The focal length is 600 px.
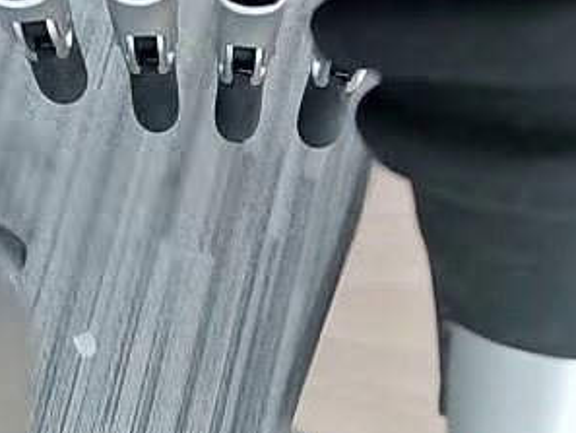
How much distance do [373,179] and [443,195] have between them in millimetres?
752

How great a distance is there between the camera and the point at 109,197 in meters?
0.625

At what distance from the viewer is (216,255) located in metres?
0.694

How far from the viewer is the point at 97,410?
598mm

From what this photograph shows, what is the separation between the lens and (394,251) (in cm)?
73.7

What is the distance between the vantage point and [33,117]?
58.6 cm

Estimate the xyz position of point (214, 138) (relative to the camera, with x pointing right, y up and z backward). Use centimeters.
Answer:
(-8.6, 8.8, -70.3)

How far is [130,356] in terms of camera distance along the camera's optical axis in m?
0.624

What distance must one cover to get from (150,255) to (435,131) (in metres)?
0.615

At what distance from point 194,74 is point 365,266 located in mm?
306

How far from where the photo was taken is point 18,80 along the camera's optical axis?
58.1cm

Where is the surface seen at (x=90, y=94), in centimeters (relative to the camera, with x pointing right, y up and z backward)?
(-20.6, 12.7, -62.2)

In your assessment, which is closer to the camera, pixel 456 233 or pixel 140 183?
pixel 456 233

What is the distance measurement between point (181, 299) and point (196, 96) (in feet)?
0.757

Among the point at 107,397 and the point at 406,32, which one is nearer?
the point at 406,32

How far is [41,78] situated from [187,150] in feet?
1.691

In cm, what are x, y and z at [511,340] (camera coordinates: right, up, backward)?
(2.0, -1.1, -5.8)

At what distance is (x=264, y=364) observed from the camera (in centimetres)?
72.0

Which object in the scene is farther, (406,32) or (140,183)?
(140,183)

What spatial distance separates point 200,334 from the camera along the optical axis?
67.4cm
